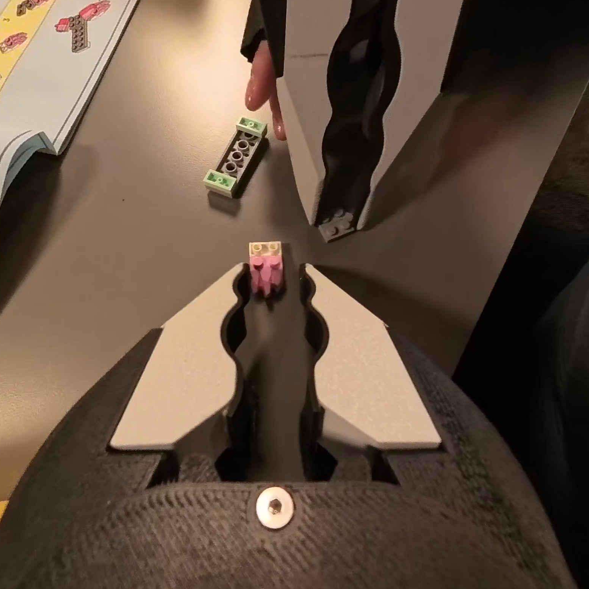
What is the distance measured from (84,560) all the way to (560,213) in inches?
52.69

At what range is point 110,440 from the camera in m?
0.061

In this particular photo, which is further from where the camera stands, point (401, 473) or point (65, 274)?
point (65, 274)

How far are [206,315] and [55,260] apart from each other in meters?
0.107

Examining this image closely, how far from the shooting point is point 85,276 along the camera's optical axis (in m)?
0.147

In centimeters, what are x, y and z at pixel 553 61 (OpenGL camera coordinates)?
(16.6, 15.0, -20.9)

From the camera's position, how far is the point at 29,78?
0.180m

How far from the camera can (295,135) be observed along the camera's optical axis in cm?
13.7

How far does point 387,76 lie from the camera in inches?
5.46

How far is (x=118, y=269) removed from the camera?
0.149 metres

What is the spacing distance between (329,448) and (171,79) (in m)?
0.222

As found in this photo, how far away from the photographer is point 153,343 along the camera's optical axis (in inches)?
3.40

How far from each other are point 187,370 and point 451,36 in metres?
0.158

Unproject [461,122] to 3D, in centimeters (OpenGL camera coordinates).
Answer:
(9.9, 10.3, -19.1)

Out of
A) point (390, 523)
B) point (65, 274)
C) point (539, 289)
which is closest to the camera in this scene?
point (390, 523)

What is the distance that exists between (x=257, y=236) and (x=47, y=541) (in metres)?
0.135

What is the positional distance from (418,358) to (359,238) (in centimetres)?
9.0

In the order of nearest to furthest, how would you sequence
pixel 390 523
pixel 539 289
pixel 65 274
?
pixel 390 523, pixel 65 274, pixel 539 289

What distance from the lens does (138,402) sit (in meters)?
0.069

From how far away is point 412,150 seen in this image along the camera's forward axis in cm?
18.2

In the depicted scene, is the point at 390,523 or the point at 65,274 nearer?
the point at 390,523

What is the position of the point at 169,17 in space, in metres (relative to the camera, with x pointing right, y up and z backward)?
(-0.085, 0.185, -0.203)

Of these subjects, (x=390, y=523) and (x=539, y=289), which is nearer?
(x=390, y=523)
